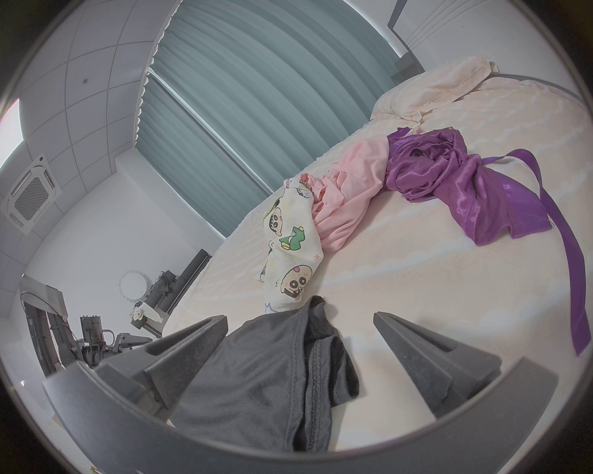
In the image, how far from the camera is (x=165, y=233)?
2.197m

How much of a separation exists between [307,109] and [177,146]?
186.4 cm

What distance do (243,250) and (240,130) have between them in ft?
4.688

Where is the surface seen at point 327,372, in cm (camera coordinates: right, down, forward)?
(2.6, 10.9, 10.4)

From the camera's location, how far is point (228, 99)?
1.200 metres

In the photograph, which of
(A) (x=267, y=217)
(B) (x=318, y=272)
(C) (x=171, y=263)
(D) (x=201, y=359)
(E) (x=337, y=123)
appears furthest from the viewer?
(C) (x=171, y=263)

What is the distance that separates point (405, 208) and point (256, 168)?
1792 mm

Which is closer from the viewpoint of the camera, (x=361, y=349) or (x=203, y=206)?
(x=361, y=349)

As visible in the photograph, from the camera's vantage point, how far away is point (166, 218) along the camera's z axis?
222.7 centimetres

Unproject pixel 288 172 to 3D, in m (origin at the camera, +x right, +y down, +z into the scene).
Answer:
(-0.083, -0.695, 1.636)

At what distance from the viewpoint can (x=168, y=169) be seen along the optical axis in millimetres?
2070

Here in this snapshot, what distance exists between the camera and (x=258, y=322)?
0.655ft

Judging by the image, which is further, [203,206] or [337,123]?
[203,206]

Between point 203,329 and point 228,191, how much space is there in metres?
2.286

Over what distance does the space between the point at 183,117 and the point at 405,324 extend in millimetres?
2475

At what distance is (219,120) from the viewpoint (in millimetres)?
1375

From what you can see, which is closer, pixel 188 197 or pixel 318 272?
pixel 318 272

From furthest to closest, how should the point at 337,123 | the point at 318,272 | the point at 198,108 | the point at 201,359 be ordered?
the point at 198,108, the point at 337,123, the point at 318,272, the point at 201,359

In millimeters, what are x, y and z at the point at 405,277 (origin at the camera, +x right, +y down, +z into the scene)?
(104, 38, 132)

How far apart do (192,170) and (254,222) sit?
5.910 feet

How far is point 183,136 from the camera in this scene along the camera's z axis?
5.246 feet

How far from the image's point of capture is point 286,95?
1.089 metres

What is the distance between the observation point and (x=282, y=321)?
17.8 centimetres
